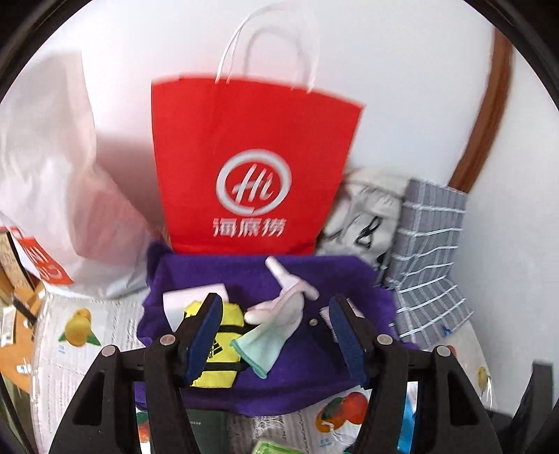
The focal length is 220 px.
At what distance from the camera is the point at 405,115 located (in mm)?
321

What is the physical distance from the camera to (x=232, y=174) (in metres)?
0.225

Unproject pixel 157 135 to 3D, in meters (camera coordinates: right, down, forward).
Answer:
(-0.121, -0.109, 0.175)

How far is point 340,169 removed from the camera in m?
0.250

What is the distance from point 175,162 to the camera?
0.202 metres

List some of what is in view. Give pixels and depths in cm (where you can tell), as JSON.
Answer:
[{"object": "white block", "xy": [188, 300]}, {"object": "yellow pouch", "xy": [217, 349]}, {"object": "grey backpack", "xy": [363, 217], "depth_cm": 34.1}, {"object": "white plastic bag", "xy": [52, 192]}, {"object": "green cuff", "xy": [279, 316], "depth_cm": 24.3}, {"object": "purple towel", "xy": [314, 380], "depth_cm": 23.7}]

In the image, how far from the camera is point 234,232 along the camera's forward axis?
0.946 ft

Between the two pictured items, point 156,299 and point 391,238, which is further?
point 391,238

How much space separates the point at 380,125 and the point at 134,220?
1.468 feet

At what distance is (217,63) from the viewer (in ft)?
0.706

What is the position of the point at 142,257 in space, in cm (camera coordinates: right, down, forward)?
(-19.1, 2.1, 26.4)

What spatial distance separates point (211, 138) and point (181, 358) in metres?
0.197

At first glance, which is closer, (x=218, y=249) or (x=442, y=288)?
(x=218, y=249)

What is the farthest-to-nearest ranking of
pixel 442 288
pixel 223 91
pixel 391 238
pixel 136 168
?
pixel 442 288 → pixel 391 238 → pixel 136 168 → pixel 223 91

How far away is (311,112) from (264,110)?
50 millimetres

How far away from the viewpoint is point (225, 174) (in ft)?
0.733

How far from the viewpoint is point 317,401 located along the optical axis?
211 millimetres

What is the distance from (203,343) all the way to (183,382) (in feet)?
0.077
